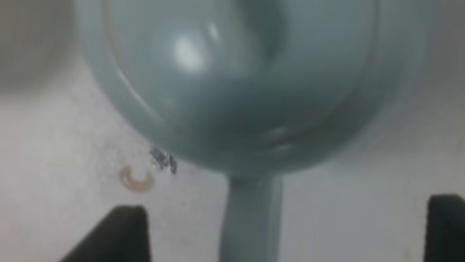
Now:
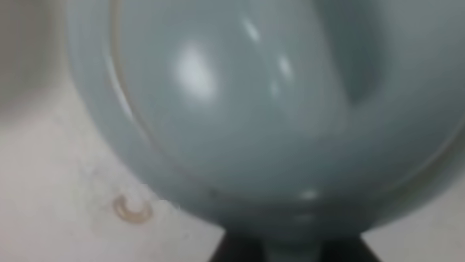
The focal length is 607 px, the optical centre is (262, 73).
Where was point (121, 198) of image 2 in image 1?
[127, 168]
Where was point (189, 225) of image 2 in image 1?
[186, 193]
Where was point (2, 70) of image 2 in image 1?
[26, 54]
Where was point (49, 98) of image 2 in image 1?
[67, 79]
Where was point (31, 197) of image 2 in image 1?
[47, 167]
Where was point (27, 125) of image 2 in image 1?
[46, 103]
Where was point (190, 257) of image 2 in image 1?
[186, 222]
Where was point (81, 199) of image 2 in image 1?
[91, 169]
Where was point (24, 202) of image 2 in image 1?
[40, 171]
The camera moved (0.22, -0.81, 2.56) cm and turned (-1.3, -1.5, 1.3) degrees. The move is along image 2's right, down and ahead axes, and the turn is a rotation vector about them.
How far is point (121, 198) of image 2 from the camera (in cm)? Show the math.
Match in image 1: (127, 168)
Lens distortion: small
With the camera's turn undone = (127, 168) rotated by (1.3, 1.5, -1.3) degrees = (146, 156)
Parallax in y = 156 - 198 = -42 px
Pixels from centre = 156 - 73 = 83 px
Depth = (focal length * move down - pixels from centre * move ahead) / parallax = (607 * (-0.81) - 83 * 2.56) / (-42) = (-491.67 - 212.48) / (-42) = -704.15 / (-42) = 16.8 cm
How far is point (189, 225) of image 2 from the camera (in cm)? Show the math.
Match in image 1: (186, 193)
Lens distortion: small
With the camera's turn undone = (186, 193) rotated by (1.3, 1.5, -1.3) degrees = (205, 180)
Parallax in y = 180 - 225 = -45 px
Pixels from centre = 180 - 73 = 107 px
Depth = (focal length * move down - pixels from centre * move ahead) / parallax = (607 * (-0.81) - 107 * 2.56) / (-45) = (-491.67 - 273.92) / (-45) = -765.59 / (-45) = 17.0 cm
